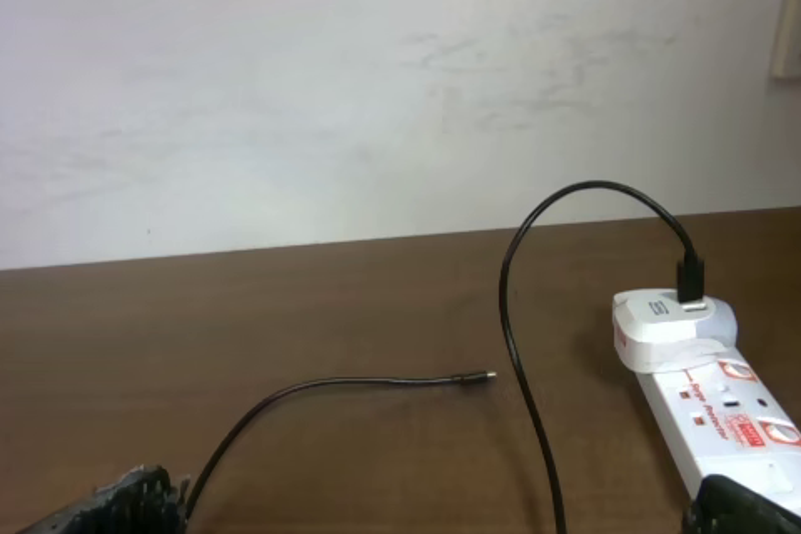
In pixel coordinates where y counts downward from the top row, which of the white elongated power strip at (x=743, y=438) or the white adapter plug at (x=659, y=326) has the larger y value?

the white elongated power strip

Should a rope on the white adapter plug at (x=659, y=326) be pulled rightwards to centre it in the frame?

no

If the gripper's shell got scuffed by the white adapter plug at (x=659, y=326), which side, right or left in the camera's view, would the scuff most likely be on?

right

